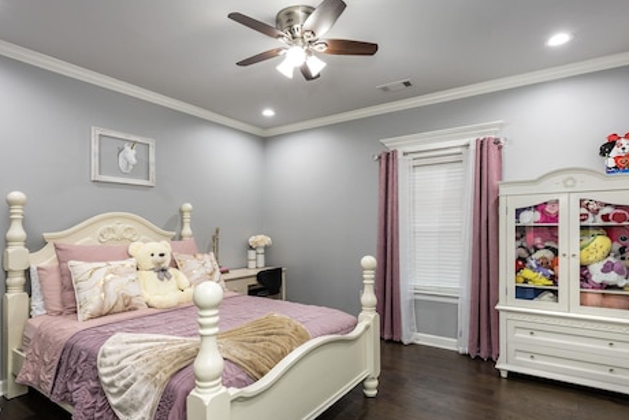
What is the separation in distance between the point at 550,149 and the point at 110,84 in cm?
408

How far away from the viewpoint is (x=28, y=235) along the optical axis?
288 centimetres

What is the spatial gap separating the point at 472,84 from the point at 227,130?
9.25 feet

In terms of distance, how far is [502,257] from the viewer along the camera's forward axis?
3.26 metres

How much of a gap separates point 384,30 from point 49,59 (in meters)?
2.68

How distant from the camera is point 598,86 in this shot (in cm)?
332

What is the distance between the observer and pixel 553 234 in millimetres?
3162

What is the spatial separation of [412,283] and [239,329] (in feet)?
7.80

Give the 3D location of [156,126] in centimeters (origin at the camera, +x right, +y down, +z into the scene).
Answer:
(-167, -86, 391)

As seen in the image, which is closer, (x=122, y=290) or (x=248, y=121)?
(x=122, y=290)

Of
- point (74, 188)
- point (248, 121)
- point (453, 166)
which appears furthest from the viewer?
point (248, 121)

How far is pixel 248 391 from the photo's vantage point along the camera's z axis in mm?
1613

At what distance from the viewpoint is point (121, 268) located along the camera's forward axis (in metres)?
2.82

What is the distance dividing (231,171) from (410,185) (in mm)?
2217

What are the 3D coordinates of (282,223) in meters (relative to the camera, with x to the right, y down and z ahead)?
(-0.45, 0.20, 5.05)

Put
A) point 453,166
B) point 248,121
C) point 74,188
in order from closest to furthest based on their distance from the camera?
point 74,188, point 453,166, point 248,121

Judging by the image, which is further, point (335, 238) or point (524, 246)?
point (335, 238)

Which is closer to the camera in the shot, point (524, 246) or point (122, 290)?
point (122, 290)

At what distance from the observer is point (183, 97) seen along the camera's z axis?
3.99 meters

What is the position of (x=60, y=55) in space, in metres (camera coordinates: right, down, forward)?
(-2.05, -1.24, 3.00)

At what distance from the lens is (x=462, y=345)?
3704 millimetres

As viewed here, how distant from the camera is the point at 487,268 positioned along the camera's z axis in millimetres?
3603

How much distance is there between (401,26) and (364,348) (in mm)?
2315
